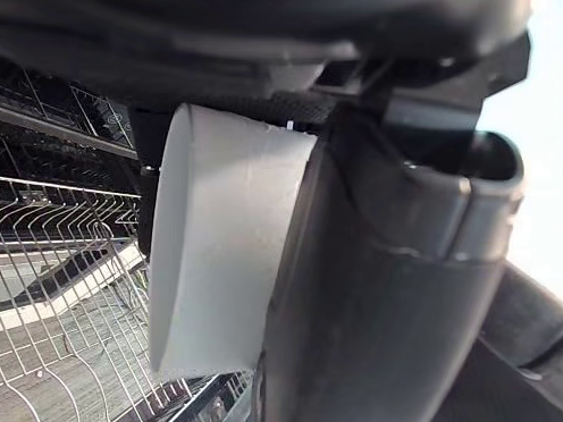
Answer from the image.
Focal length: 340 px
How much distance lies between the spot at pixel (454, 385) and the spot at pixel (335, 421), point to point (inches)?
2.6

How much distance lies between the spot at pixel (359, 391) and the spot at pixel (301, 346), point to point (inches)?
0.5

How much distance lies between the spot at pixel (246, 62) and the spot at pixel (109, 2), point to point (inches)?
0.8

